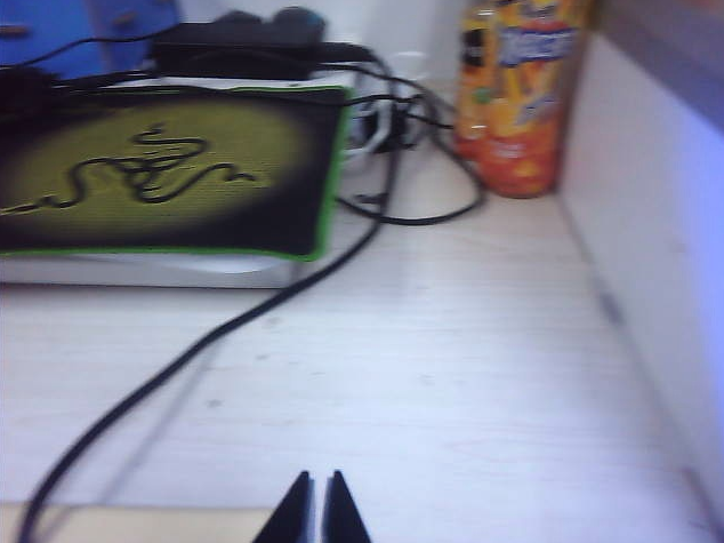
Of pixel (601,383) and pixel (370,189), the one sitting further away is pixel (370,189).
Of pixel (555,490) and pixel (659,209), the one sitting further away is pixel (659,209).
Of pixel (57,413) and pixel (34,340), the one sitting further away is pixel (34,340).
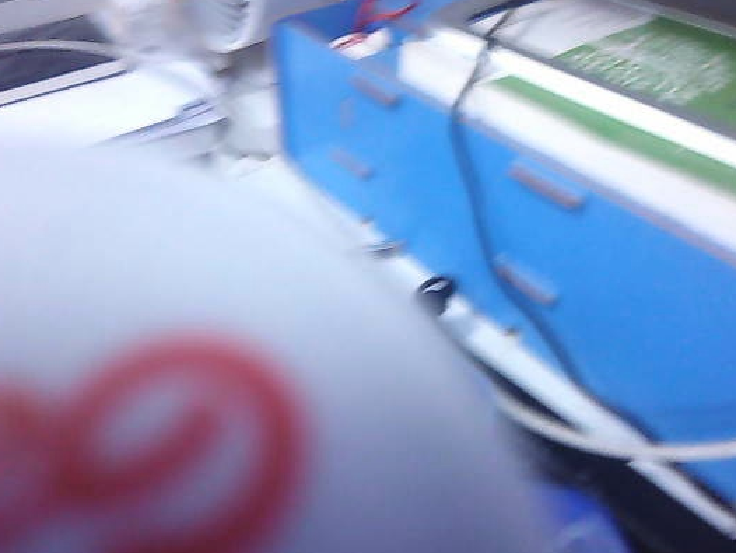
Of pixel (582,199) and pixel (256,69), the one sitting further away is pixel (256,69).
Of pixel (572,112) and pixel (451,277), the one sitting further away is pixel (451,277).
